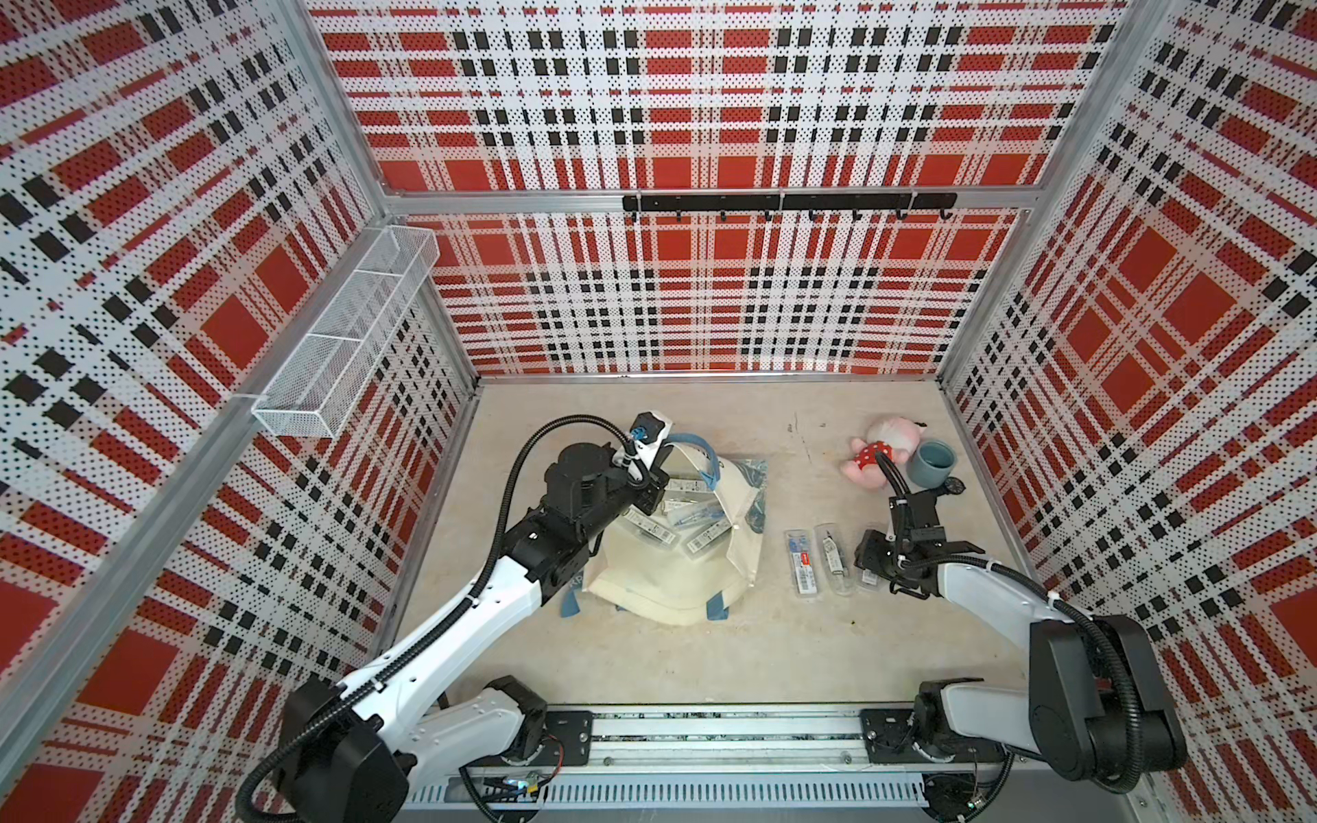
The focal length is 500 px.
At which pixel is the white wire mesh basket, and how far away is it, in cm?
(392, 276), 79.2 cm
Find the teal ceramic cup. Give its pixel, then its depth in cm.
(935, 460), 103.3 cm
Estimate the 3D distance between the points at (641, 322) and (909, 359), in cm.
66.0
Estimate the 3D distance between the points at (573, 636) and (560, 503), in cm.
41.0
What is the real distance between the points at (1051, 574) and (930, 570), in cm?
46.7
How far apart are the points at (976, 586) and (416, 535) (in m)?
0.99
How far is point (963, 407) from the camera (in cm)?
122.1
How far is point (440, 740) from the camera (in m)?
0.51
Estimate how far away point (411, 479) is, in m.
1.03
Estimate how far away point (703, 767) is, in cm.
73.1
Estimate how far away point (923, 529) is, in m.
0.72
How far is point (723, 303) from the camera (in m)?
1.14
